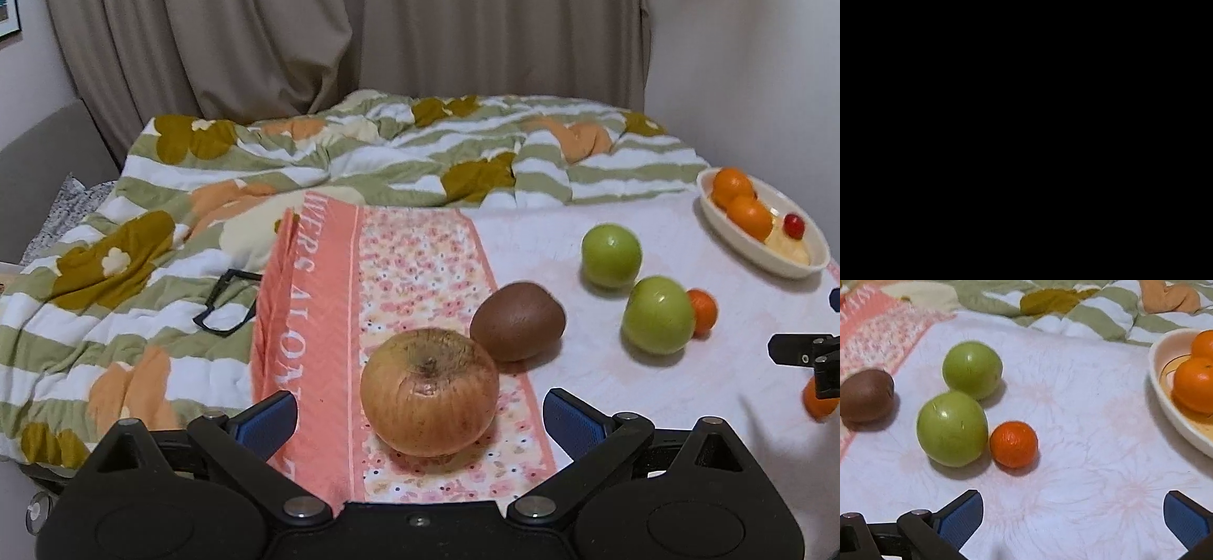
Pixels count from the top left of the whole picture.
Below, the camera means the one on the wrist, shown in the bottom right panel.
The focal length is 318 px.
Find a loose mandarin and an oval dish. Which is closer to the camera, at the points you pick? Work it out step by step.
Loose mandarin: pixel (1012, 444), depth ≈ 22.7 cm
Oval dish: pixel (1194, 438), depth ≈ 25.1 cm
Comparison: 22.7 < 25.1
Closer: loose mandarin
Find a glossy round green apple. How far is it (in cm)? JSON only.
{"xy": [952, 428], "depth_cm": 20.9}
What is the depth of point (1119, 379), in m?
0.326
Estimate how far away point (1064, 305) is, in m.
0.720
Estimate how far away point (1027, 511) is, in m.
0.221
